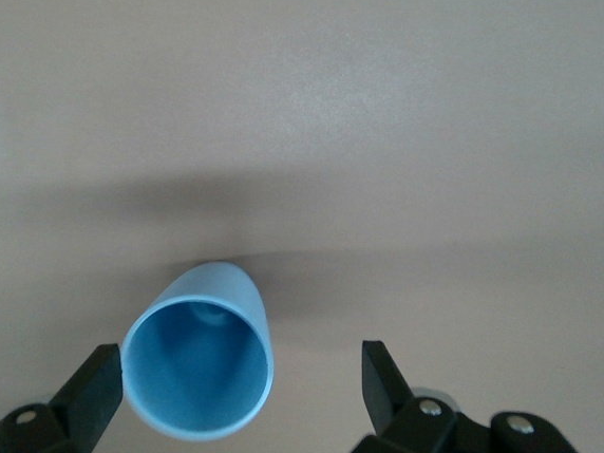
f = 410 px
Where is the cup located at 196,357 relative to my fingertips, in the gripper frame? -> left: 3.6 centimetres, down: 5.5 centimetres, forward: 9.9 centimetres
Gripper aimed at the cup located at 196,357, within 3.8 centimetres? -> no
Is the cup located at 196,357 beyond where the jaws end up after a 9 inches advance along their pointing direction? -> no
